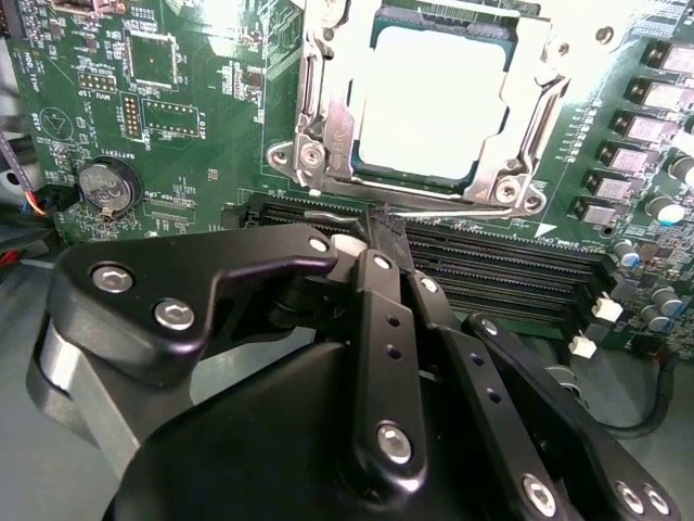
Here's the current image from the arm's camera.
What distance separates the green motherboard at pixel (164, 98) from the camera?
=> 5.9 in
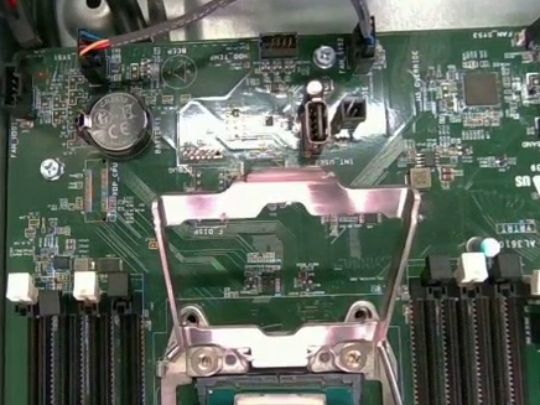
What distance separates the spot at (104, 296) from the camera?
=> 5.9 in
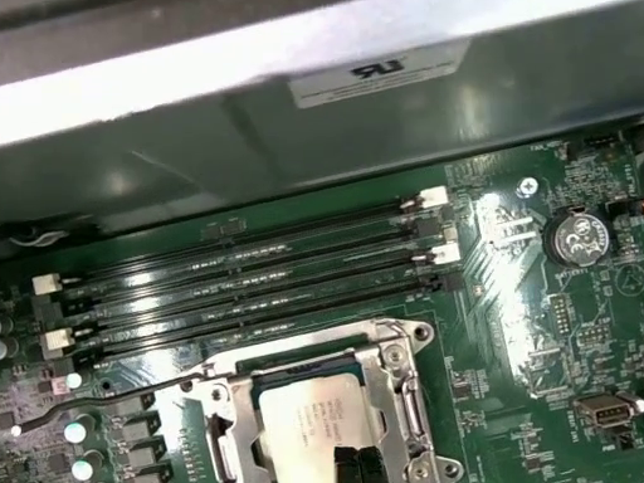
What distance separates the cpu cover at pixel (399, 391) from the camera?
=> 7.4 in
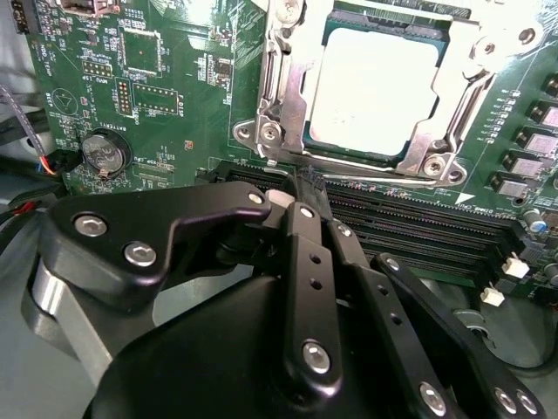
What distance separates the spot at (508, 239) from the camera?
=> 6.1 in
